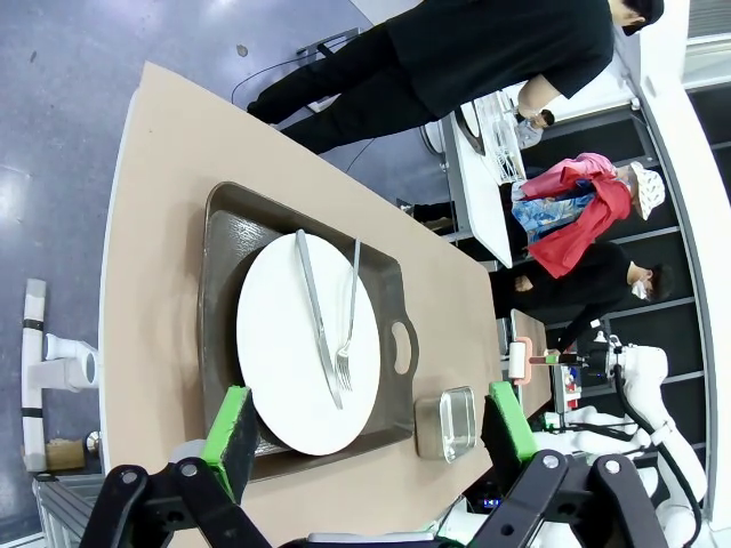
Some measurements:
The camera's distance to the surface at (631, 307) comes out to 385.6cm.
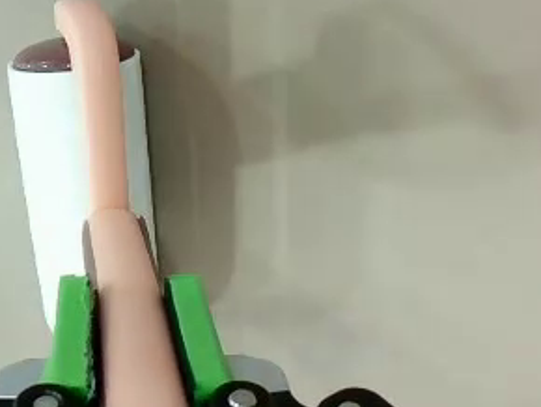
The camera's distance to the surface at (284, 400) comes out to 11.5cm.
